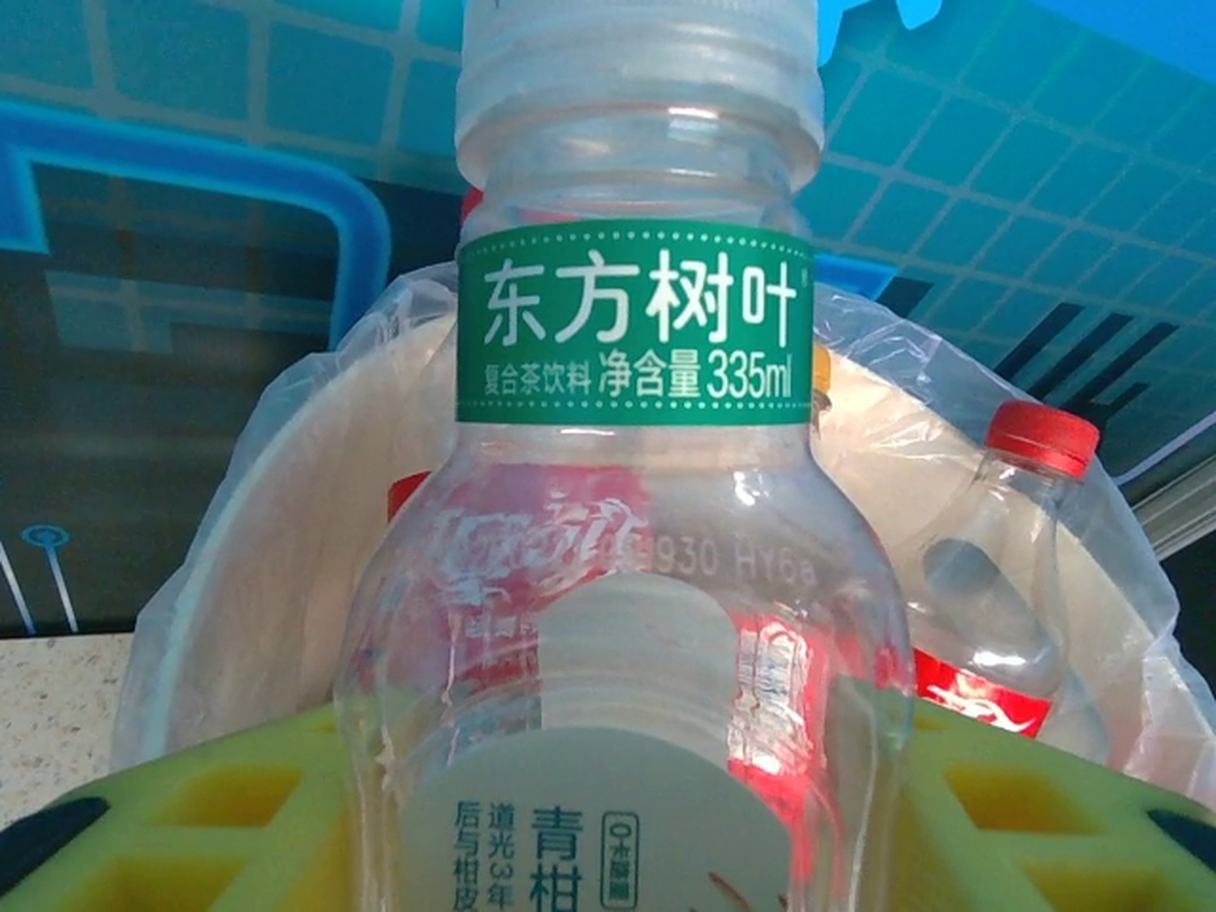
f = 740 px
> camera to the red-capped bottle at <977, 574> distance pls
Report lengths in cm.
25.8 cm or so.
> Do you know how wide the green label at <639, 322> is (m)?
Somewhere near 0.020 m.
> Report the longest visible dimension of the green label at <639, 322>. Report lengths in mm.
About 39 mm, I think.
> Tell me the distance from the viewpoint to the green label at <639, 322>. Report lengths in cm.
It's about 7.1 cm away.
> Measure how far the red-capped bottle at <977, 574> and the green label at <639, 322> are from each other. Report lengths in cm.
It comes to 23.2 cm.
